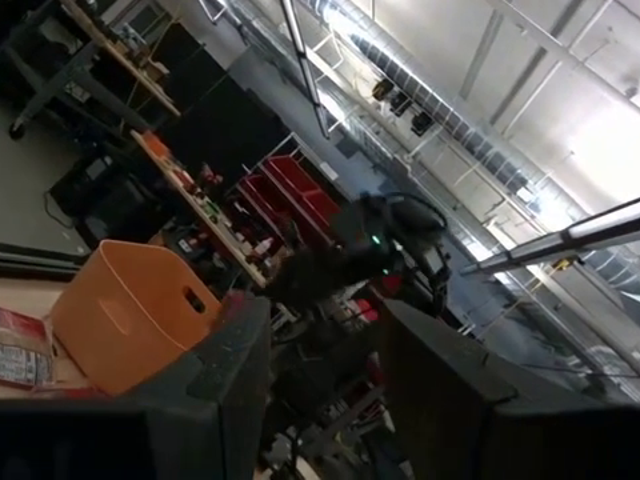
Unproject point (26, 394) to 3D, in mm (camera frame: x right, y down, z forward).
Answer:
(-299, 157, 414)

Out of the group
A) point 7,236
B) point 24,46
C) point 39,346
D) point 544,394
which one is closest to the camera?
point 544,394

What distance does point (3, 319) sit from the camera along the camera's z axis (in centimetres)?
43.7

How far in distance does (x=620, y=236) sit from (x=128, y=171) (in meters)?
3.090

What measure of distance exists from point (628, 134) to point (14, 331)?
3501mm

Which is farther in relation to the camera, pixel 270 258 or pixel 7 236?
pixel 270 258

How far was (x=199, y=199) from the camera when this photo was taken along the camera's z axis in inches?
126.15

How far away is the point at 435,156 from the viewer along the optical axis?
4.514 m

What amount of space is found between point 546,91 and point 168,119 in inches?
119.55

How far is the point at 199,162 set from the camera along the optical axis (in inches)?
147.95

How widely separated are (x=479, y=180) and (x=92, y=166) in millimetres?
3557

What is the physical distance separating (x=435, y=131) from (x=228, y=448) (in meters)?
4.704

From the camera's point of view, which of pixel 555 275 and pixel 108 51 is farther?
pixel 555 275

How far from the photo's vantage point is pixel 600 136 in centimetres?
311.8

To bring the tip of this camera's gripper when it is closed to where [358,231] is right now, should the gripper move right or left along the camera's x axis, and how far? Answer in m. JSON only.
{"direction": "right", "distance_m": 0.042}

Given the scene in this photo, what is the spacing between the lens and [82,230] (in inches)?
113.57

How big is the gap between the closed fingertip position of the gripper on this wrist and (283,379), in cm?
66.7

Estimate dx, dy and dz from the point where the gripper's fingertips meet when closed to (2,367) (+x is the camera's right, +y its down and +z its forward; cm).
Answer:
(-31.4, 10.5, 28.8)

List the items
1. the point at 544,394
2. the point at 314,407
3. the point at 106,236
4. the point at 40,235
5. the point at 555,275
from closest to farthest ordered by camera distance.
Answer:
1. the point at 544,394
2. the point at 314,407
3. the point at 40,235
4. the point at 106,236
5. the point at 555,275

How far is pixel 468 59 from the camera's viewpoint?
3.541 metres

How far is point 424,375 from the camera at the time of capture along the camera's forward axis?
0.259 ft

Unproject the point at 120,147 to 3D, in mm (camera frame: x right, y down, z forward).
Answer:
(-1567, -729, 3287)

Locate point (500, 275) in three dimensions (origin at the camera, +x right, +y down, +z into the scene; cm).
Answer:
(187.9, 37.0, 463.9)

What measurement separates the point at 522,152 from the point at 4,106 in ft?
13.999

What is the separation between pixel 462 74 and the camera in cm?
373.8

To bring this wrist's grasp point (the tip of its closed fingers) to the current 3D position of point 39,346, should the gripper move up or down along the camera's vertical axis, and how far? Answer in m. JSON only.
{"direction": "down", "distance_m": 0.099}

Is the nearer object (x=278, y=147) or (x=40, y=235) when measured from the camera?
(x=40, y=235)
